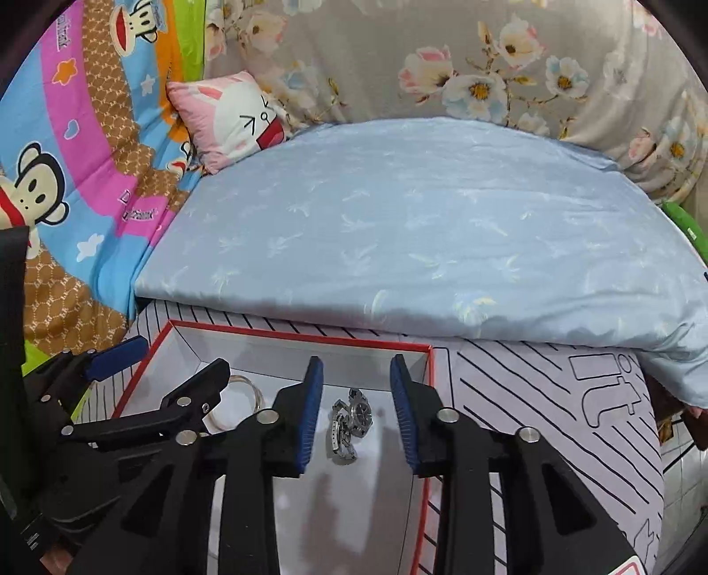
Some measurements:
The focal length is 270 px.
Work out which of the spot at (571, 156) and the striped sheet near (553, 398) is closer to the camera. The striped sheet near (553, 398).
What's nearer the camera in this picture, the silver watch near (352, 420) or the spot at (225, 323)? The silver watch near (352, 420).
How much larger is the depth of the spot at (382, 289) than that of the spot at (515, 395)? ~0.061 metres.
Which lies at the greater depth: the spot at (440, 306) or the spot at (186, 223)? The spot at (186, 223).
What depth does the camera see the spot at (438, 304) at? ~0.231 metres.
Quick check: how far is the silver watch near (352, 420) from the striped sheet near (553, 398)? ~0.173 metres.
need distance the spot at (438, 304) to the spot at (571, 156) ~0.853 metres.
